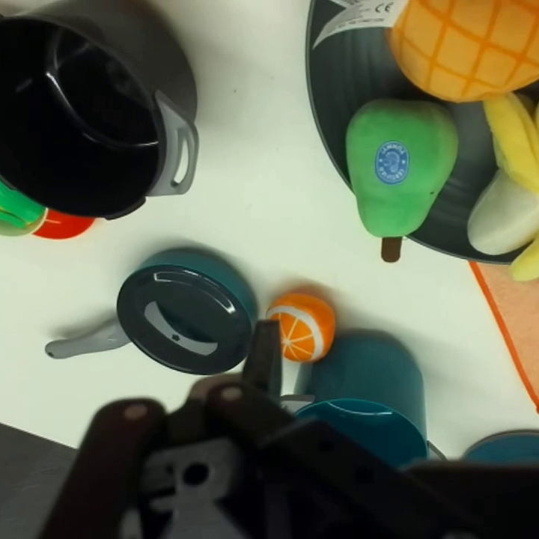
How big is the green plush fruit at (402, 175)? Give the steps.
Real size ≈ 7.6 cm
Edges: (402, 101), (402, 236)
Size in the image = 236 - 101 = 135 px
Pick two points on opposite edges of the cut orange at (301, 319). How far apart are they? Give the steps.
Real size ≈ 5.5 cm
Edges: (291, 293), (318, 359)
Size in the image = √((318 - 291)² + (359 - 293)²) = 71 px
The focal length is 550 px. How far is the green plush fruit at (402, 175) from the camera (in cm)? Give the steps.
Distance = focal length × real size / size in the image = 550 × 7.6 / 135 = 31.0 cm
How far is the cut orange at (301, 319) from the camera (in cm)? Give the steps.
Distance = focal length × real size / size in the image = 550 × 5.5 / 71 = 42.6 cm
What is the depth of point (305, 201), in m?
0.396
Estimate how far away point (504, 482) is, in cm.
9.2
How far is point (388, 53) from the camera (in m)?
0.326
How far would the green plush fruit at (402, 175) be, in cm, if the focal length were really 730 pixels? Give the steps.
Distance = focal length × real size / size in the image = 730 × 7.6 / 135 = 41.1 cm
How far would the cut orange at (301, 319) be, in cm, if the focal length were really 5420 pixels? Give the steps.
Distance = focal length × real size / size in the image = 5420 × 5.5 / 71 = 419.9 cm
